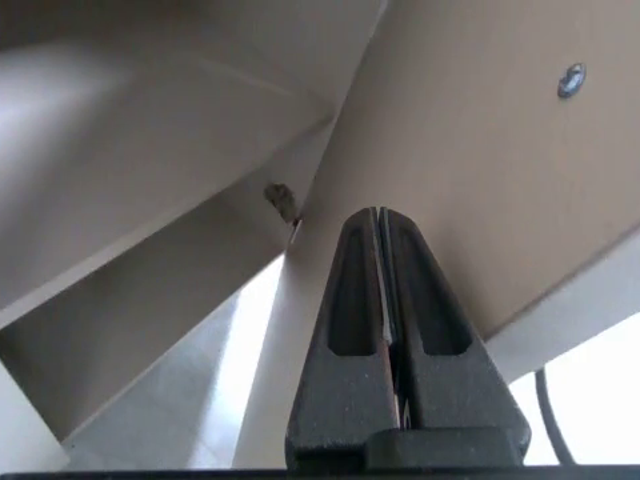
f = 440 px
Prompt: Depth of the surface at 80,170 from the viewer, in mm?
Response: Somewhere near 350 millimetres.

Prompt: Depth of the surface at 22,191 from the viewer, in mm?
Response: Somewhere near 324 millimetres.

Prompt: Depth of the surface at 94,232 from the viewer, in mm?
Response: Somewhere near 322 millimetres.

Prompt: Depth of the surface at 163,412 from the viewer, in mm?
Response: Somewhere near 628 millimetres.

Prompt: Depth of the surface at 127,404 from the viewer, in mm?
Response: Somewhere near 616 millimetres.

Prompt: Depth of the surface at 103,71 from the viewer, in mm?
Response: Somewhere near 423 millimetres.

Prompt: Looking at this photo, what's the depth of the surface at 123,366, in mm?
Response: Approximately 519 millimetres.

